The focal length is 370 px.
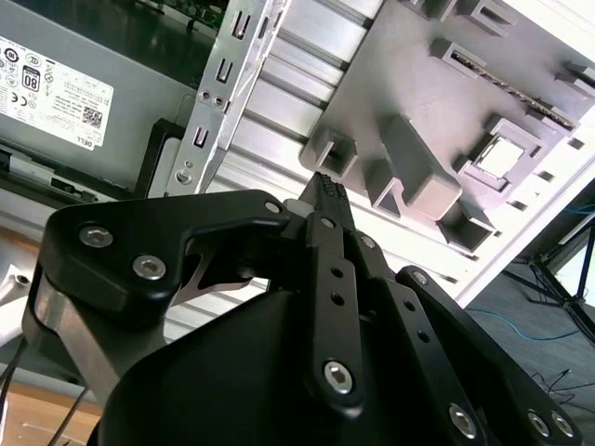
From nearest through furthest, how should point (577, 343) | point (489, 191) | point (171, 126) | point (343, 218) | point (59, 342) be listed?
1. point (59, 342)
2. point (343, 218)
3. point (171, 126)
4. point (489, 191)
5. point (577, 343)

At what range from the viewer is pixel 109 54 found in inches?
7.43

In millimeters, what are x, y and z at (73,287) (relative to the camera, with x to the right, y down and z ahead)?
(-44, 13, 72)

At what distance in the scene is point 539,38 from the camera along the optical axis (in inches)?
12.23

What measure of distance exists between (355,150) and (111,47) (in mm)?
213

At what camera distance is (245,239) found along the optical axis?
108 millimetres

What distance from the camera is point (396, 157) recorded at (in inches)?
12.35

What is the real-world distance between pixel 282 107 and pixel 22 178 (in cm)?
22.2

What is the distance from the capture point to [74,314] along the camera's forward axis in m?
0.072

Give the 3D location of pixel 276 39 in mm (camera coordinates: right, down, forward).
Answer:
(-18, -161, 325)

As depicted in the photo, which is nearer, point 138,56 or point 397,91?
point 138,56

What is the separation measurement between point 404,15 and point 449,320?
0.289m

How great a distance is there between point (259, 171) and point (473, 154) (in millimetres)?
218

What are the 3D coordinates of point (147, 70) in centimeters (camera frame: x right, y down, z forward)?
(-7.9, -7.9, 19.2)

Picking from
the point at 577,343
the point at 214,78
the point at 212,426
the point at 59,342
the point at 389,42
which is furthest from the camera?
the point at 577,343

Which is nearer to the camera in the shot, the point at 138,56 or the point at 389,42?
the point at 138,56

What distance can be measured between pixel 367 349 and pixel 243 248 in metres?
0.046

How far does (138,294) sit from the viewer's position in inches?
2.69

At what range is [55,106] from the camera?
8.02 inches

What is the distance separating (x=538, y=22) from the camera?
304 millimetres

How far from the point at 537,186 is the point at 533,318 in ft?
5.217

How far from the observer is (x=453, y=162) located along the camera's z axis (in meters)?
0.373

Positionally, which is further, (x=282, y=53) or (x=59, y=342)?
(x=282, y=53)
